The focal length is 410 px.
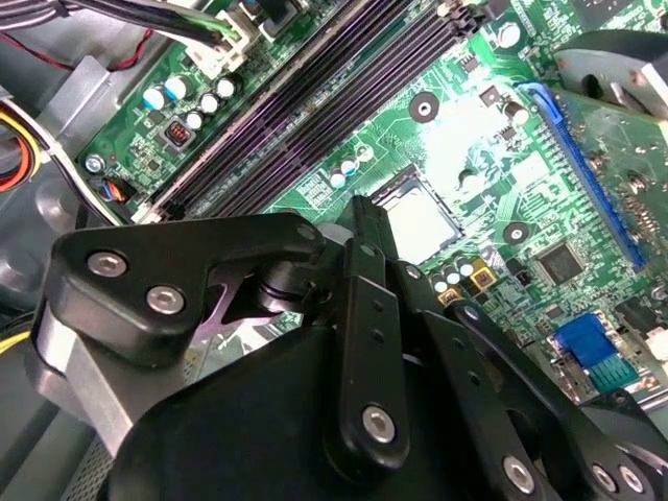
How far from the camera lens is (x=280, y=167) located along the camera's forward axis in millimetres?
173

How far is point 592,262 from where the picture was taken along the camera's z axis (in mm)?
201

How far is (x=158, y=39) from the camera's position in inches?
6.18

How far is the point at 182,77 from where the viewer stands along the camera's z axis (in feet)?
0.503

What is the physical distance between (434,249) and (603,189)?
0.237ft

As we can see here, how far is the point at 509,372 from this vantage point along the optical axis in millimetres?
105

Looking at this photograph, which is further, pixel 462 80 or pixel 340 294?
pixel 462 80

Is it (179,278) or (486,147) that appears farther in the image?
(486,147)

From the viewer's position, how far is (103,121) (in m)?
0.173

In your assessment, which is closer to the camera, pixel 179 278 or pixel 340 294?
pixel 179 278

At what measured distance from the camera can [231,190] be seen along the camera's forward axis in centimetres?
18.0

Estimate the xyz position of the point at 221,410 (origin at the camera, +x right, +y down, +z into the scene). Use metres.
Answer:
(-0.016, 0.024, 0.060)

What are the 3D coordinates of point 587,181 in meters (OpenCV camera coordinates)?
(0.106, -0.028, 0.171)

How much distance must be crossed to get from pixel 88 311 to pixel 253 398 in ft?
0.100

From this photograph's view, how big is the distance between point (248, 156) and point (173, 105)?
0.114 feet

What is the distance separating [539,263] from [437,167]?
0.074 meters

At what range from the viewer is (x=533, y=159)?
6.91 inches

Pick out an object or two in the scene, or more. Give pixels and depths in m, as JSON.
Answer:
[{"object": "cpu", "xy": [418, 220], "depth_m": 0.184}]
